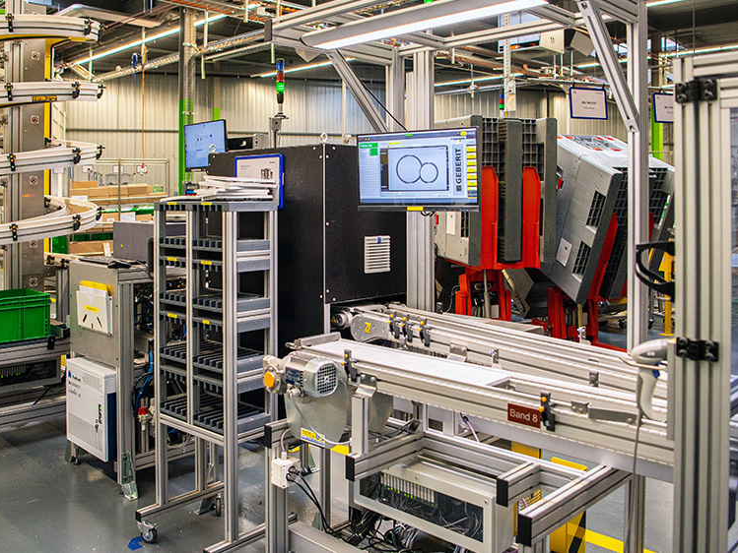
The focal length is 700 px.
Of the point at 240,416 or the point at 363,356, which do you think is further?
the point at 240,416

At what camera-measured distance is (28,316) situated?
4.45 metres

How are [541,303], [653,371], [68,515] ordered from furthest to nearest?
[541,303], [68,515], [653,371]

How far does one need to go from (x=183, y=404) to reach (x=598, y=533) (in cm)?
207

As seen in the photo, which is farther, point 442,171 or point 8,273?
point 8,273

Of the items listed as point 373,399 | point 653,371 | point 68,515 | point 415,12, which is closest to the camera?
point 653,371

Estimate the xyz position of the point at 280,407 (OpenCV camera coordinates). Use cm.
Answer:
(-48, 70, 374)

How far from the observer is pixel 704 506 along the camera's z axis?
1.72 metres

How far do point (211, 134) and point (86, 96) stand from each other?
2204 millimetres

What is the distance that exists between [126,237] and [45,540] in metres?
1.83

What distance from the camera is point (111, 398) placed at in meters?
3.71

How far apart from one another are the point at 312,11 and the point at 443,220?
2.08 metres

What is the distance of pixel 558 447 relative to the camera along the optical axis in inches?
82.9

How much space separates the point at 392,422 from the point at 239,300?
37.5 inches

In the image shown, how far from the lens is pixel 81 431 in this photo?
3907 millimetres

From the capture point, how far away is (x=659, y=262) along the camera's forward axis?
6.12 metres

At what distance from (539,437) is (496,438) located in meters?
1.13

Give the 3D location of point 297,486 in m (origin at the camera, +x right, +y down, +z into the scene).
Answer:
(-0.40, 1.17, 3.89)

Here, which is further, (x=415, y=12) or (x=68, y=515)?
(x=68, y=515)

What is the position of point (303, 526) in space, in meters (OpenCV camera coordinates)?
(-0.25, 0.97, 2.71)

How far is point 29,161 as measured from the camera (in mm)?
4340

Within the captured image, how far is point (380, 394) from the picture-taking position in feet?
8.08

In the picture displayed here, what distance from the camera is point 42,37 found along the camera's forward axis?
4.29m
